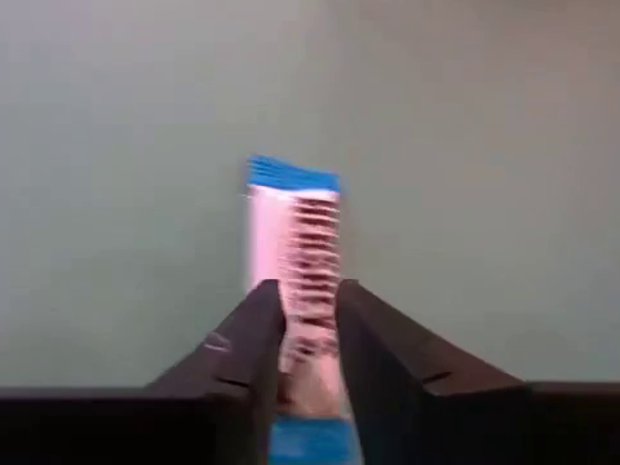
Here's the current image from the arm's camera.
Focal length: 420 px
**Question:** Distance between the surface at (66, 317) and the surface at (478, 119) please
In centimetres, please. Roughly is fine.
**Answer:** 19 centimeters.

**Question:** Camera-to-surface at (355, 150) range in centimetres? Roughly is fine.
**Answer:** 18 centimeters.

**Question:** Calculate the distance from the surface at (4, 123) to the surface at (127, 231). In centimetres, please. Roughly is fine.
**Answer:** 6 centimeters.

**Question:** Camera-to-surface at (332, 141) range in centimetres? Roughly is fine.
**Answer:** 18 centimeters.

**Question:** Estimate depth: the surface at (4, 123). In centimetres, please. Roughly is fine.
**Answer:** 14 centimeters.

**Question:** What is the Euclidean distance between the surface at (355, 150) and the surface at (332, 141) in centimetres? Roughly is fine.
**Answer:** 1 centimeter.

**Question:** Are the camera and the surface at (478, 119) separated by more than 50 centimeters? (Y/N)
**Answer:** N.

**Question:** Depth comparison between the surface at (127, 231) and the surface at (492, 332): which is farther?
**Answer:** The surface at (492, 332).

